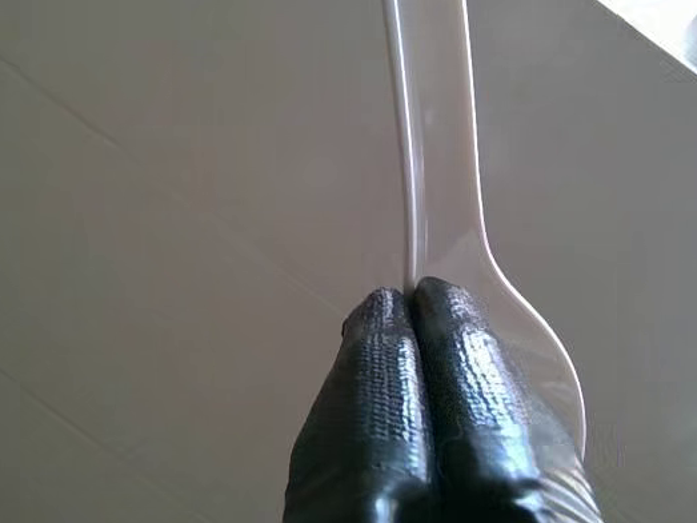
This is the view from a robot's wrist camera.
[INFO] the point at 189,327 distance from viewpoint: 42.4 cm
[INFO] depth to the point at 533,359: 11.8 cm
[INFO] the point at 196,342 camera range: 42.6 cm
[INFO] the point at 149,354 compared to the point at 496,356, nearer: the point at 496,356
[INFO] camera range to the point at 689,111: 30.3 cm
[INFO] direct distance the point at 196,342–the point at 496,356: 38.5 cm
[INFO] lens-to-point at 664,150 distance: 31.1 cm
